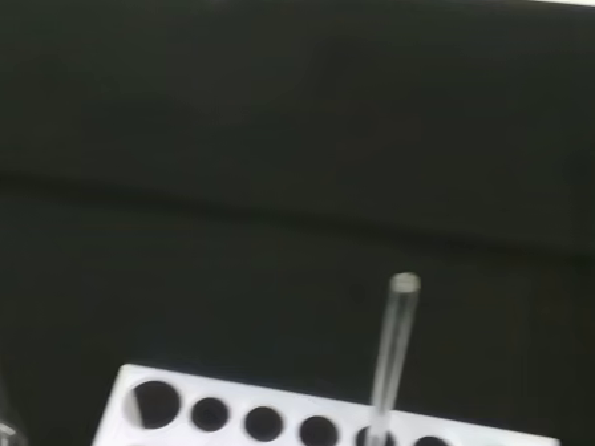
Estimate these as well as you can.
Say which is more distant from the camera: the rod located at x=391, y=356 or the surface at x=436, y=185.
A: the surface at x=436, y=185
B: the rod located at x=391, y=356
A

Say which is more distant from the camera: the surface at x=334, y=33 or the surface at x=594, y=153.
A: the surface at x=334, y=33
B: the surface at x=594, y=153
A

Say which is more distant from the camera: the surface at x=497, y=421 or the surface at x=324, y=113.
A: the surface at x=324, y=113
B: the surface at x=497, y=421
A

